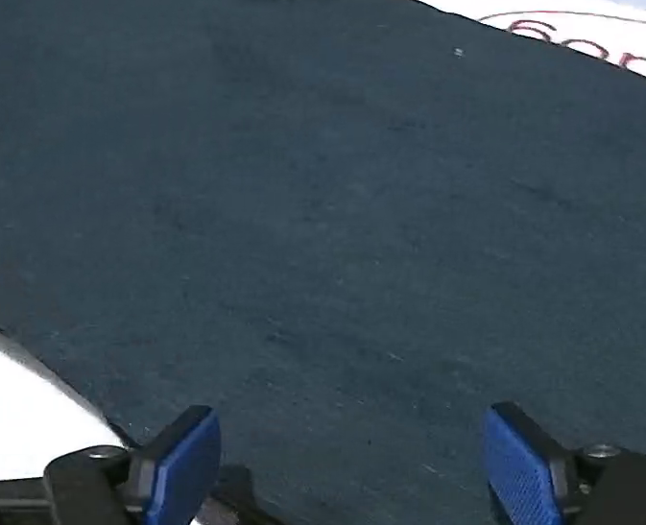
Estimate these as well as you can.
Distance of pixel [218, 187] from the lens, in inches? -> 10.0
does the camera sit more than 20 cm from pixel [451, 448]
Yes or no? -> No.
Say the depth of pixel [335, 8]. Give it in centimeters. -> 31.4
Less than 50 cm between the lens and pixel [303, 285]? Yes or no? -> Yes.
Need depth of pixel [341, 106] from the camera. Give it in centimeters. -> 27.1
